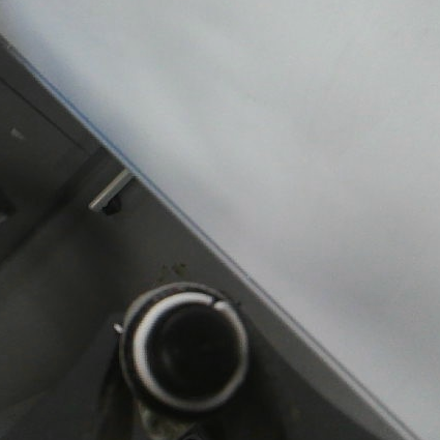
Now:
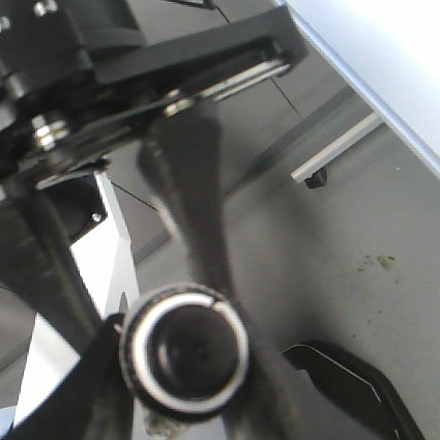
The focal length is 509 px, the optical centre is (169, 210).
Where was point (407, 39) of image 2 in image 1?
[128, 110]
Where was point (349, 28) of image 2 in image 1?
[90, 97]
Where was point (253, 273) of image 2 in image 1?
[69, 301]
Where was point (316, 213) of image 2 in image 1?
[117, 236]
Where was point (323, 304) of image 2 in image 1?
hidden
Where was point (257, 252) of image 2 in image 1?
[70, 280]
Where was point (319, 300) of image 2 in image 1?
hidden
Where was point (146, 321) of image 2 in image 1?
moved
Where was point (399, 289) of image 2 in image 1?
hidden
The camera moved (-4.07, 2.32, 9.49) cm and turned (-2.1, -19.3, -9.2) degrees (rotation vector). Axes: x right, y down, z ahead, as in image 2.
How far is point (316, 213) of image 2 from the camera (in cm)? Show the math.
In image 1: (117, 236)
Lens distortion: small
With the camera's turn undone = (117, 236) rotated by (2.1, 19.3, 9.2) degrees = (288, 223)
Shift in x = 288 - 316 = -28 px
Pixels from centre = 288 - 169 = 119 px
Depth = (focal length · move right - pixels from centre · move ahead) / shift = (509 · (-4.07) - 119 · 9.49) / (-28) = (-2071.63 - 1129.31) / (-28) = -3200.94 / (-28) = 114.3 cm
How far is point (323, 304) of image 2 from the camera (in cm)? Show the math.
In image 1: hidden, so can't triangulate
Estimated depth ≈ 108.7 cm
